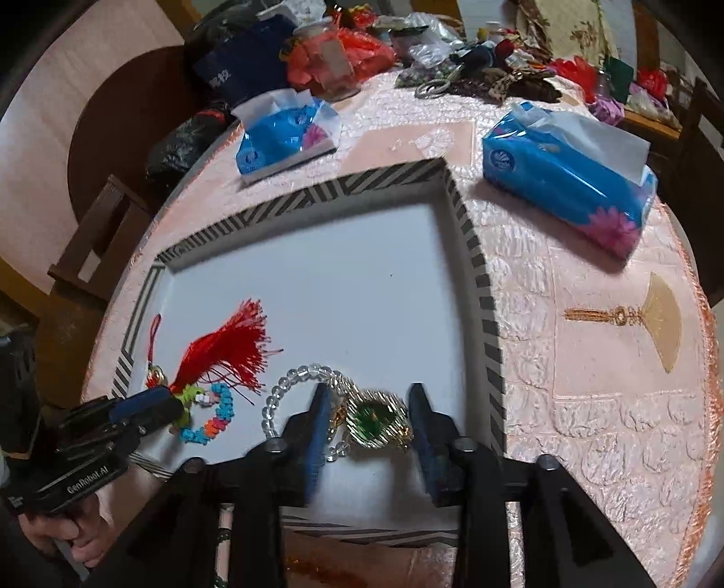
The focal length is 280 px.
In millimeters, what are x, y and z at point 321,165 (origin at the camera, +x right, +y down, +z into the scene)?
(-49, -178, 281)

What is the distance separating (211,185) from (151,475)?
17.02 inches

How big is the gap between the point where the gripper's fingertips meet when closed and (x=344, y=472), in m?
0.049

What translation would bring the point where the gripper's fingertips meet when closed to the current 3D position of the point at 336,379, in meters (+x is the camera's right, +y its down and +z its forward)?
(-0.018, -0.002, 0.032)

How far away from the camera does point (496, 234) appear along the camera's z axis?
17.2 cm

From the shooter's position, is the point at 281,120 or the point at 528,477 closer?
the point at 528,477

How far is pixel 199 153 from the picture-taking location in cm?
62.1

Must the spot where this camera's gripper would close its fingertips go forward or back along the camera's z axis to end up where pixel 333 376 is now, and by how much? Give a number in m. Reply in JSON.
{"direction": "forward", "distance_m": 0.033}

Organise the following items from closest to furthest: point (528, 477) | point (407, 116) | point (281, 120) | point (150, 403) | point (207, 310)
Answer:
point (528, 477), point (150, 403), point (207, 310), point (281, 120), point (407, 116)

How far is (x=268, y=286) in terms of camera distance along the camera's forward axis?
0.701 ft

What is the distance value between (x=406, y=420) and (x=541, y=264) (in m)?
0.129

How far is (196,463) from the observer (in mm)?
65

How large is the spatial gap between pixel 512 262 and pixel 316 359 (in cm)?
14.1

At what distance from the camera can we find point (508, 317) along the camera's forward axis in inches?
5.78

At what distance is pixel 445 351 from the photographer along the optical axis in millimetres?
149

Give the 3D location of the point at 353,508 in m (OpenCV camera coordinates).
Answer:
(-0.006, 0.101, 0.126)

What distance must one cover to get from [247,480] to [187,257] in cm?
29.5

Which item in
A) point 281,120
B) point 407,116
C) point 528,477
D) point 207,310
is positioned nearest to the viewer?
point 528,477

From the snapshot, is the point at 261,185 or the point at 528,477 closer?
the point at 528,477

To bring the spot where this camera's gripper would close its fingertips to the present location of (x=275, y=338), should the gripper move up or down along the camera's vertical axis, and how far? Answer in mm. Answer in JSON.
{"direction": "up", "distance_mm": 25}

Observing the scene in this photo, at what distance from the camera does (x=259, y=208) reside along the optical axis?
0.710 feet

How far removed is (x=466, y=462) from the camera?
0.227 feet

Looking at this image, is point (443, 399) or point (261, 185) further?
point (261, 185)

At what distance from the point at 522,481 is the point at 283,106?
0.393 m

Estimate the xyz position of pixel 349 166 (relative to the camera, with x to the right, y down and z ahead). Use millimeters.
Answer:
(-16, -163, 262)

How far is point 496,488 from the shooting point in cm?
5.7

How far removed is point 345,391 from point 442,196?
155mm
